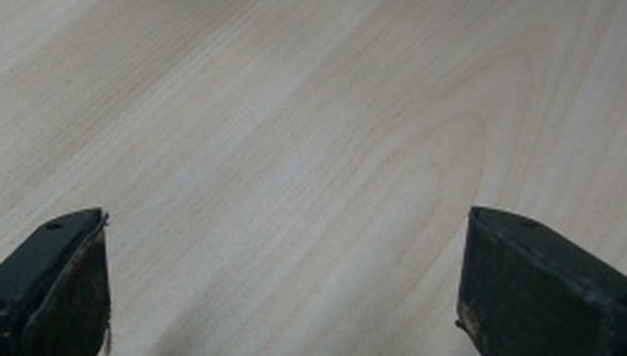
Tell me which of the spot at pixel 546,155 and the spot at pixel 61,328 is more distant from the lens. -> spot at pixel 546,155
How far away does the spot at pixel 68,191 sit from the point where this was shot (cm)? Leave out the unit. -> 13.8
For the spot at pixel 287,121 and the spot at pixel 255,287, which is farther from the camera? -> spot at pixel 287,121
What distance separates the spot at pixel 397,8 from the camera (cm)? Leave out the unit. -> 18.2
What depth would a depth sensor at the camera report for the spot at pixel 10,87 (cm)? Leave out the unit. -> 15.7
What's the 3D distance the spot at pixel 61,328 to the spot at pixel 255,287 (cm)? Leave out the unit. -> 6.0
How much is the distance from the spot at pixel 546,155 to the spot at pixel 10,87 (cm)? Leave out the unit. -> 16.2
